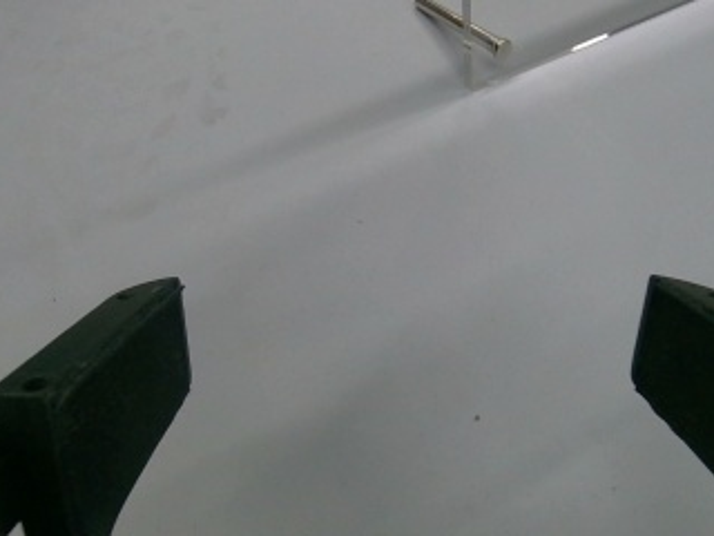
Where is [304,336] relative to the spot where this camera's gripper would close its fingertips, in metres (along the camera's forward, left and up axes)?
(0.041, 0.026, -0.014)

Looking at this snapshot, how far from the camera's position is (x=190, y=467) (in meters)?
0.137

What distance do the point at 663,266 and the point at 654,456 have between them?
60 millimetres

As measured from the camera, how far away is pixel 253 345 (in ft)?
0.506

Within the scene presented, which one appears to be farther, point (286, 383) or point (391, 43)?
point (391, 43)

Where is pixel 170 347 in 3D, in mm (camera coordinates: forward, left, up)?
(87, 33, -14)

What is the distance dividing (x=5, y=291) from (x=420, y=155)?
0.535 ft

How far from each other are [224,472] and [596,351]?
0.368 ft

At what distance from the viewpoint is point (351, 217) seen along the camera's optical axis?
17.7cm

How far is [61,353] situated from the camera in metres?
0.069

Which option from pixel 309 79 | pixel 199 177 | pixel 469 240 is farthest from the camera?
pixel 309 79

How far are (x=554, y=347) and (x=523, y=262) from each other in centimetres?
3.0

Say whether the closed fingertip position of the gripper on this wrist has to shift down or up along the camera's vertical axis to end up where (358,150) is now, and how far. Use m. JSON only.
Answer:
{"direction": "up", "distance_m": 0.054}

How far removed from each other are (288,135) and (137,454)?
15.3 centimetres

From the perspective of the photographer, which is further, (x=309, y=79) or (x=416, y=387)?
(x=309, y=79)

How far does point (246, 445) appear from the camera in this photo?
138mm

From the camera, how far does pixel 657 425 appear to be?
5.06 inches

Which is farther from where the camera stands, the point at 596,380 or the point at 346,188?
the point at 346,188

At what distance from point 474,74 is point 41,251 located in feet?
0.625

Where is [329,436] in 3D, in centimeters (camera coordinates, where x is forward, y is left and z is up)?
(13.7, 0.8, -4.8)

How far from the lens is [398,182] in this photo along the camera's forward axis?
183 millimetres

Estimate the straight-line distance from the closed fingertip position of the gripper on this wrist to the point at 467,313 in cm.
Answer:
4.6

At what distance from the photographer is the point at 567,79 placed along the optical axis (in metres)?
0.202

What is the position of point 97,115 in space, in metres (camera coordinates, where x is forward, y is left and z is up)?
(0.224, 0.121, 0.071)

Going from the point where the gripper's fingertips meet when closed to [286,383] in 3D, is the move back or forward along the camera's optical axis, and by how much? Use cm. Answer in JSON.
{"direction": "forward", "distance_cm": 3.3}

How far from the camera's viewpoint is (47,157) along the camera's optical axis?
21.3 cm

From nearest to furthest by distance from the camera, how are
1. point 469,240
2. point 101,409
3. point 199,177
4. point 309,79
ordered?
point 101,409 < point 469,240 < point 199,177 < point 309,79
